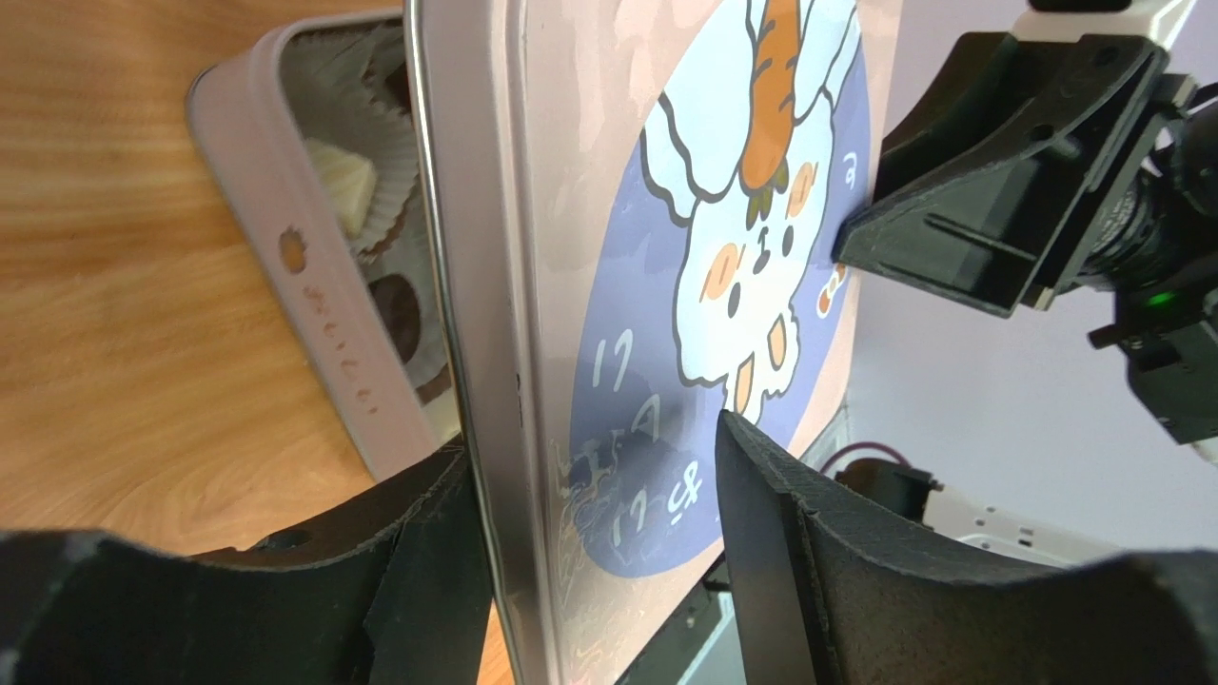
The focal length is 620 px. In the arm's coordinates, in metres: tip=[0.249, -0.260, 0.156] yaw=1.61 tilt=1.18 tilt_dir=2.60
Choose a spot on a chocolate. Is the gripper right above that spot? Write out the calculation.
Chocolate: at (395, 298)
Where the gripper would land: (614, 427)
Gap right in the picture: about 0.024 m (measured in the arm's xy plane; from this camera angle, the point appears left of the landing spot)
Gap up in the picture: about 0.038 m
Picture right, in the arm's axes = (cos(yaw), sin(yaw)) = (cos(1.61), sin(1.61)) = (-0.039, 0.999)
Picture up, in the arm's axes = (-sin(yaw), cos(yaw)) = (-0.999, -0.039)
Move = gap right * picture right + gap up * picture up = 0.024 * (-0.039, 0.999) + 0.038 * (-0.999, -0.039) = (-0.039, 0.022) m
Target = tip + move = (0.249, -0.260) + (-0.039, 0.022) = (0.210, -0.238) m
Distance to move = sqrt((-0.039)^2 + 0.022^2) = 0.045 m
Lined up (within 0.02 m)? 0.045 >= 0.02, so no
